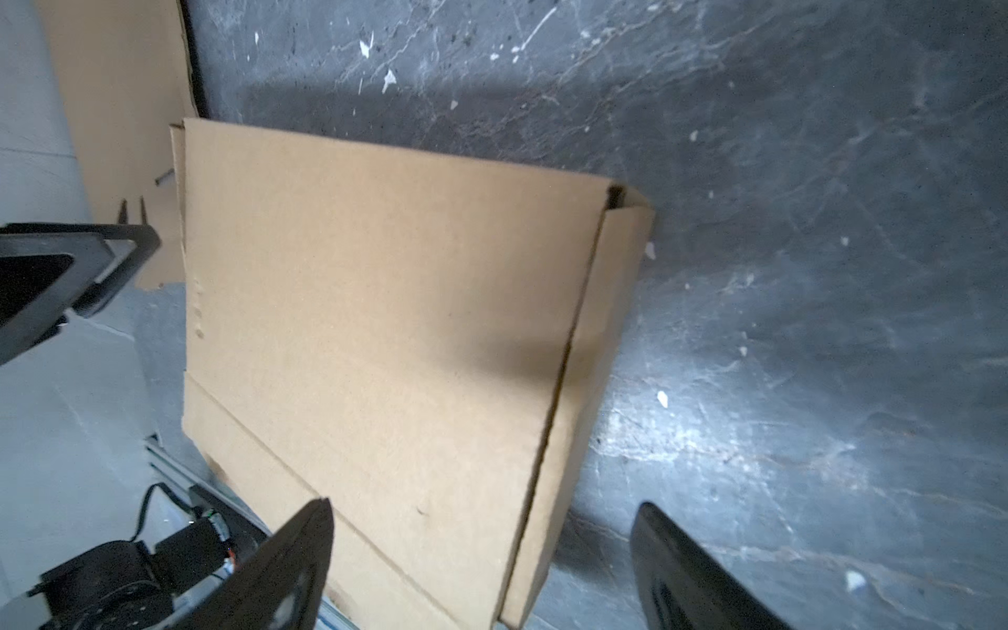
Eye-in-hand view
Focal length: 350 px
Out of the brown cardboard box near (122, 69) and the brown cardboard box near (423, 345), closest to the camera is the brown cardboard box near (423, 345).
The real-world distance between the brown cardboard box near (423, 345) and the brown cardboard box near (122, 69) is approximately 50 cm.
